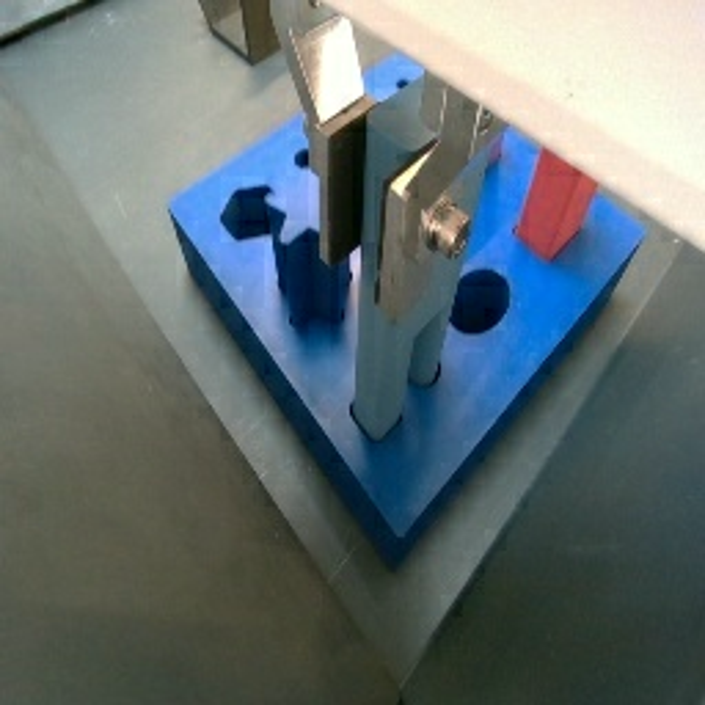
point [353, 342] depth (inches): 9.5
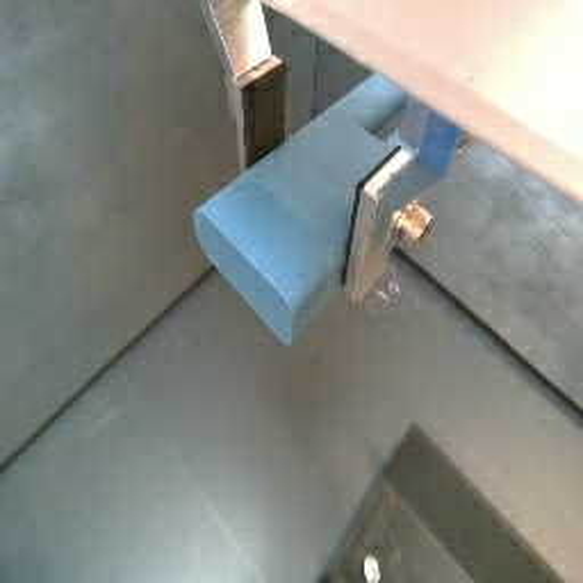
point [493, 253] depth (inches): 12.6
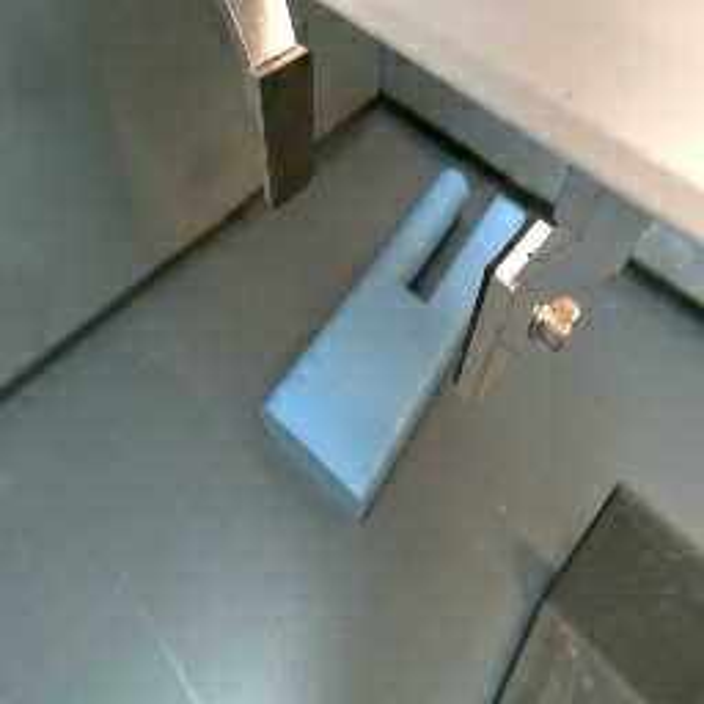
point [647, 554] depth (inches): 5.4
